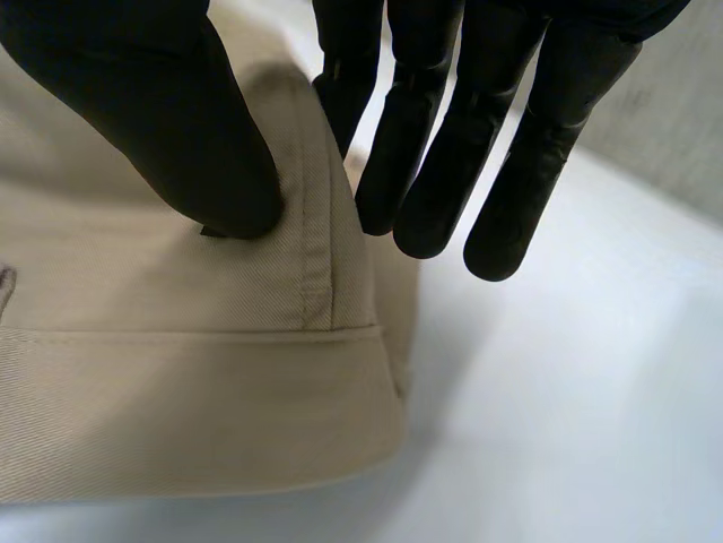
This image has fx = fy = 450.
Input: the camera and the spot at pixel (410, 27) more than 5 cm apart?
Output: yes
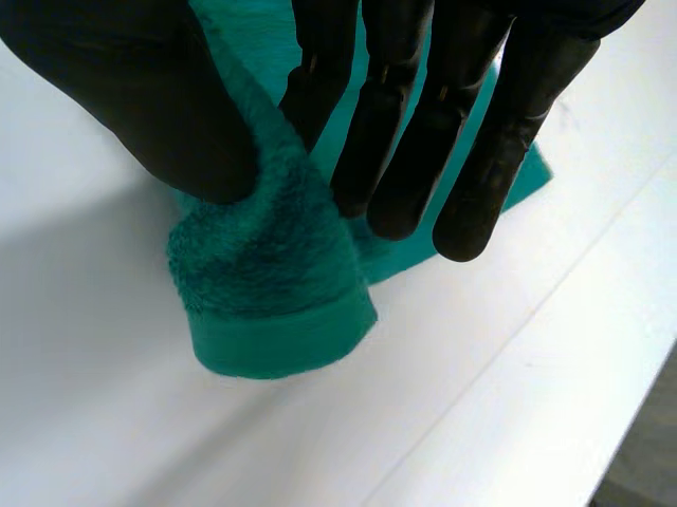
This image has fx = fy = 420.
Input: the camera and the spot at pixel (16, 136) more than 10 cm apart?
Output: yes
